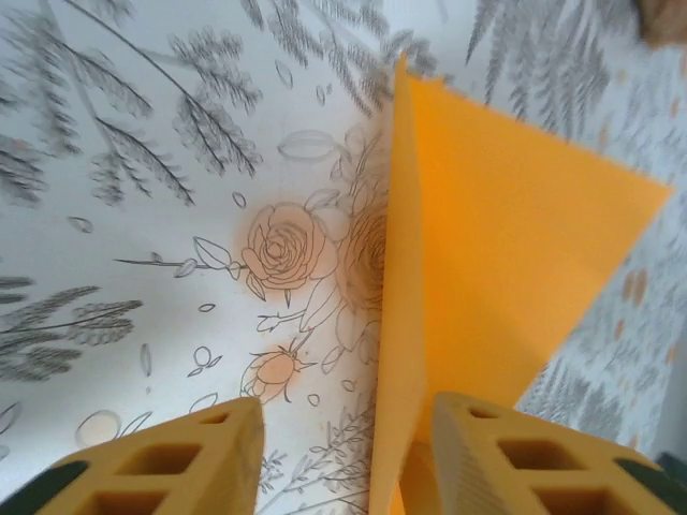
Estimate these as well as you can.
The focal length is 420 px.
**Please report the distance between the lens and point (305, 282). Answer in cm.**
13.3

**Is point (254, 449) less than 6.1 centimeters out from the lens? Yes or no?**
No.

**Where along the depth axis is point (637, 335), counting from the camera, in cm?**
41.3

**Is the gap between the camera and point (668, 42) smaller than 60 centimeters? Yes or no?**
Yes.

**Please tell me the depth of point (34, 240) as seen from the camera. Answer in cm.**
8.5

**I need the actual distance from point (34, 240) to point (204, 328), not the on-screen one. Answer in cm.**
4.4

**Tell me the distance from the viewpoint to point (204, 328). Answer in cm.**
11.3

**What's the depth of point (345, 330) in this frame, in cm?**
14.7

